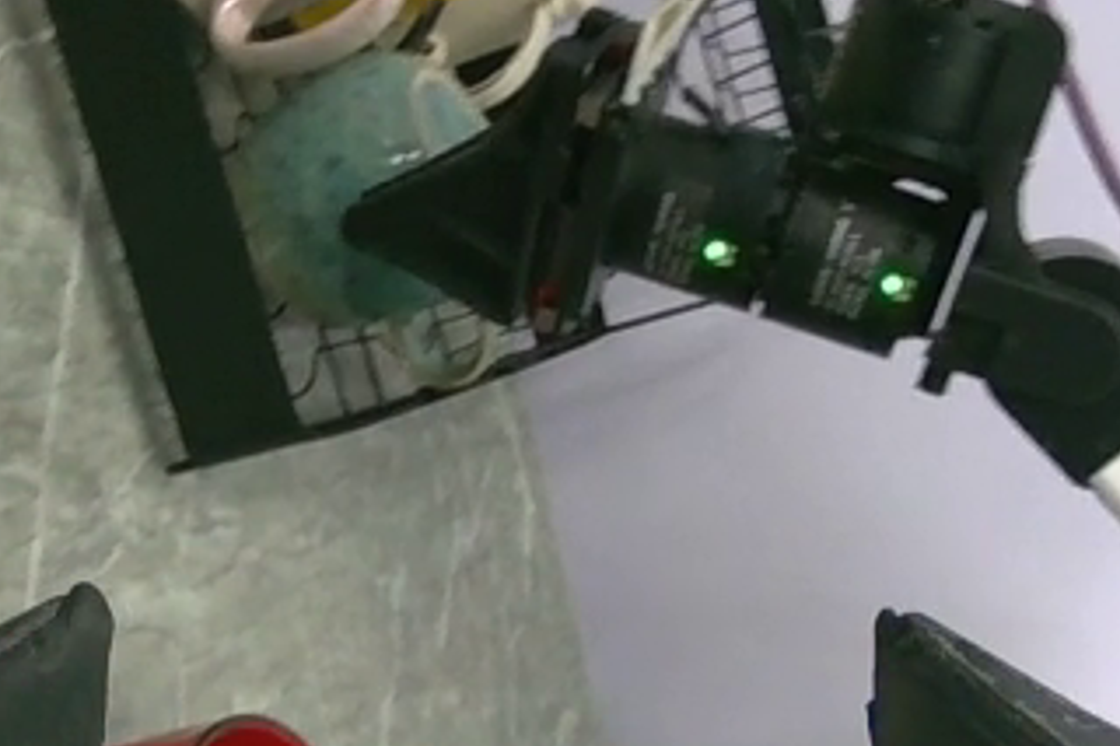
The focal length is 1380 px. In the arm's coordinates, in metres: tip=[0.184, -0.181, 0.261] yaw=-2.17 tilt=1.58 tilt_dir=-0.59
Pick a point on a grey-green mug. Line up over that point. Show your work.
Grey-green mug: at (344, 187)
Going straight down, the gripper lands: left of the image
Offset right in the image: about 0.141 m
Offset up in the image: about 0.318 m
Image right, in the arm's axes = (cos(yaw), sin(yaw)) = (cos(-2.17), sin(-2.17)) = (-0.564, -0.826)
Image up, in the arm's axes = (-sin(yaw), cos(yaw)) = (0.826, -0.564)
Move = offset right * image right + offset up * image up = 0.141 * (-0.564, -0.826) + 0.318 * (0.826, -0.564) = (0.183, -0.296) m
Target = tip + move = (0.184, -0.181) + (0.183, -0.296) = (0.367, -0.477) m
Length of the move = sqrt(0.183^2 + (-0.296)^2) = 0.348 m
Lined up to begin with (within 0.02 m)? 0.348 >= 0.02, so no
